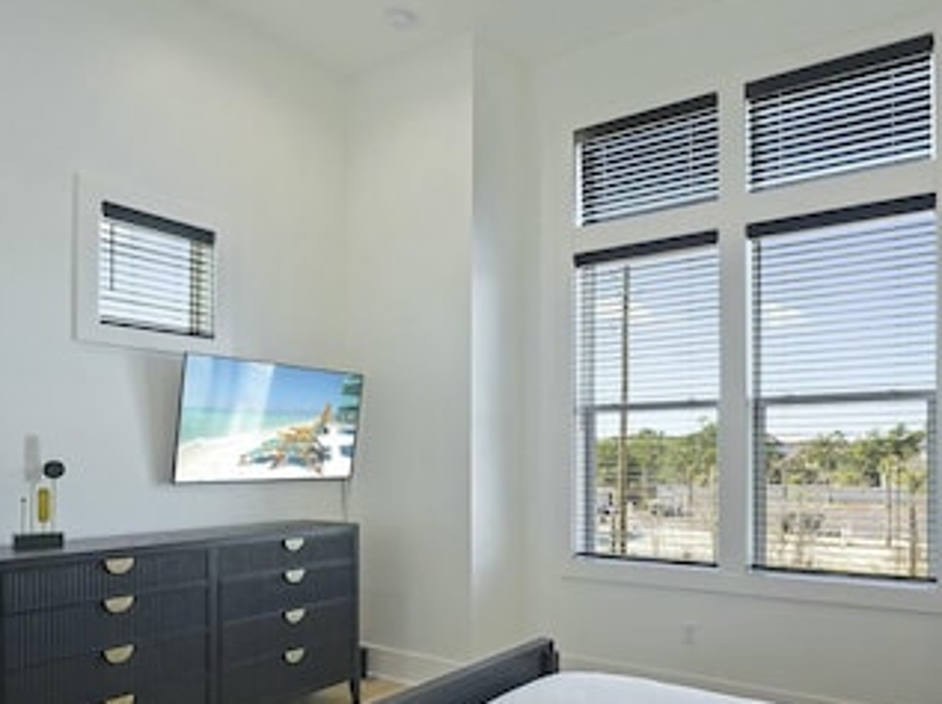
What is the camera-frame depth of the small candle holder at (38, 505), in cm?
308.0
